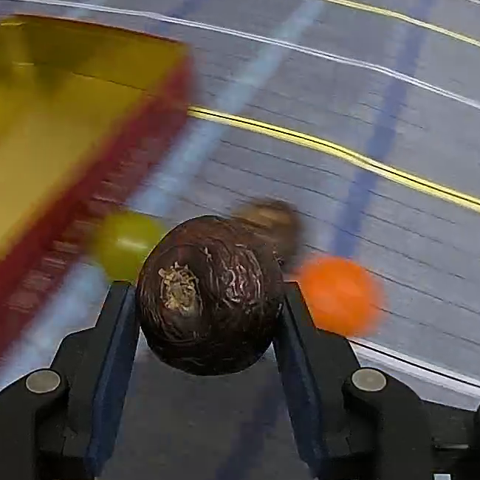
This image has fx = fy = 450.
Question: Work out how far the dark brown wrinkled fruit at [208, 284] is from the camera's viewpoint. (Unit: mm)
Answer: Around 101 mm.

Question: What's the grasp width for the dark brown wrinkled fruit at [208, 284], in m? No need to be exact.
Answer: Around 0.03 m.

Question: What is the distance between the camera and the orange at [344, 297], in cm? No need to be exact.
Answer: Around 17 cm.

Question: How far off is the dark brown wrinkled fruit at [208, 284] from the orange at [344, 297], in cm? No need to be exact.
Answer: Around 9 cm.

